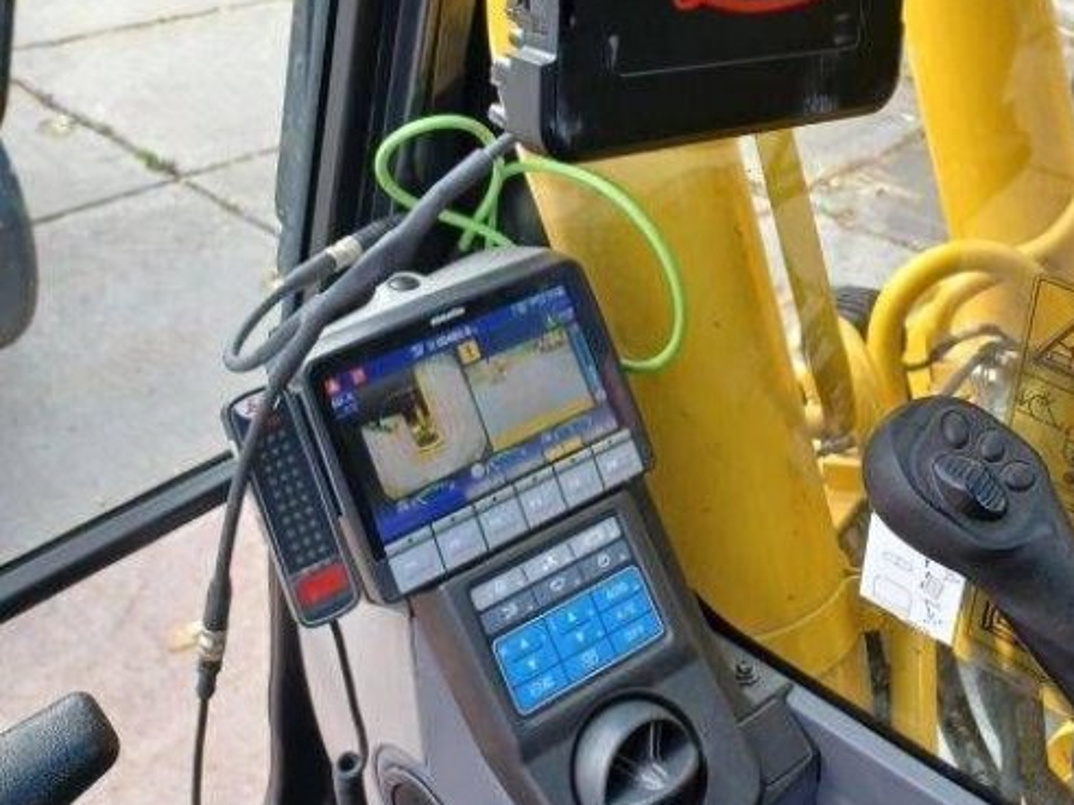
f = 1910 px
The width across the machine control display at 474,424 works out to 15.0 cm.
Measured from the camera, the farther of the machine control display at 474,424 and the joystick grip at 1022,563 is the machine control display.
